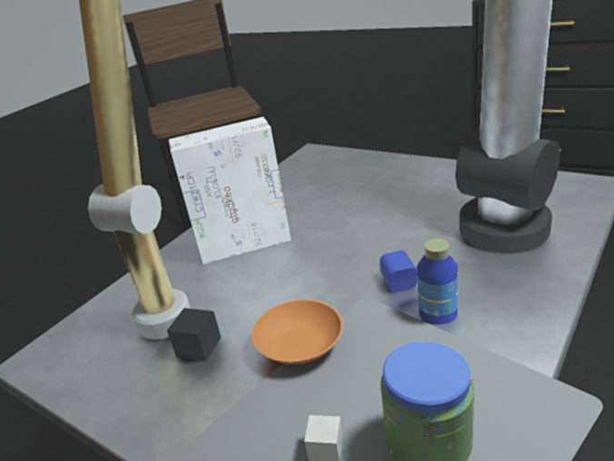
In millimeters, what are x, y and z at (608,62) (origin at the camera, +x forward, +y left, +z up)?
(1792, -970, 541)

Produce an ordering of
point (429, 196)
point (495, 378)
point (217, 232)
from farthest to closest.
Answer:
point (429, 196)
point (217, 232)
point (495, 378)

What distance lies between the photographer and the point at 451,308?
712 millimetres

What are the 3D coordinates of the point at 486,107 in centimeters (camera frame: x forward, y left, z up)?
(77.6, -25.3, 17.3)

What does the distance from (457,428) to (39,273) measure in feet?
6.846

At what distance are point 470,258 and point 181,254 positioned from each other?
0.491 metres

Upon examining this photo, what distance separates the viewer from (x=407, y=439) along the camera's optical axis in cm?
51.7

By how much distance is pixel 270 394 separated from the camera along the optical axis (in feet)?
2.144

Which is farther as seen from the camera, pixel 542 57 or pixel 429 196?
pixel 429 196

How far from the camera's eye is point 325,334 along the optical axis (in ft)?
2.374

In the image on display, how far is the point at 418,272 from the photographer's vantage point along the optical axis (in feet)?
2.296

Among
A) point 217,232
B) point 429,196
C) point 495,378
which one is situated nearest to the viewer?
point 495,378

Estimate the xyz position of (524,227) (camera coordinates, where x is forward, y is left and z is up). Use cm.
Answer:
(82.7, -32.5, 0.5)

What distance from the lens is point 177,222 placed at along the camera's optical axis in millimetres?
2398

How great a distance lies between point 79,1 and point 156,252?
12.79 inches

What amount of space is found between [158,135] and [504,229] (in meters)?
1.558

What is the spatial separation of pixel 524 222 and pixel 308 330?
374 millimetres

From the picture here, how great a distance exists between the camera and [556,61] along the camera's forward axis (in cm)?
185.6

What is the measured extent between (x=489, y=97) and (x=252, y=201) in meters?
0.393

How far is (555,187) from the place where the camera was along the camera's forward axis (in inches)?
38.66

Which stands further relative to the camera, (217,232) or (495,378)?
(217,232)

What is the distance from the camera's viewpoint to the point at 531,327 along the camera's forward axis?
69.4cm

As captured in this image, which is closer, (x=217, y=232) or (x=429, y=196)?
(x=217, y=232)
